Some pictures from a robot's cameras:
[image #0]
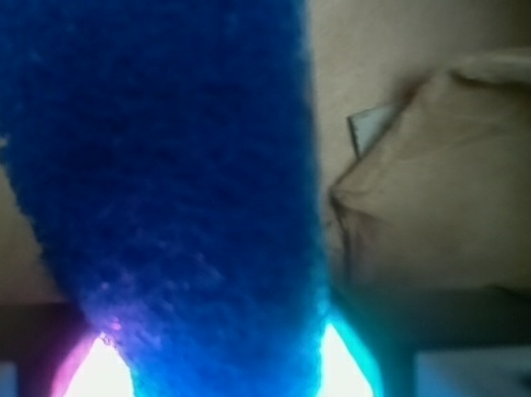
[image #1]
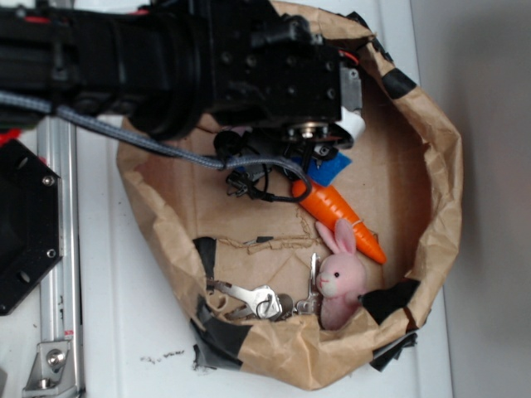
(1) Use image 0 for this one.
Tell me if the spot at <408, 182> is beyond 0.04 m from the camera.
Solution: Yep.
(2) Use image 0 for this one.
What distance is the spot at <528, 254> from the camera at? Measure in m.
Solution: 0.100 m.
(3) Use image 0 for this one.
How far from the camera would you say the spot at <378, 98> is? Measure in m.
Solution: 0.087 m.
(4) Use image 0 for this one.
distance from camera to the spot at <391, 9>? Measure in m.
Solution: 0.083 m.
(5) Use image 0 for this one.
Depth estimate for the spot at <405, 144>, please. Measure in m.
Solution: 0.089 m.
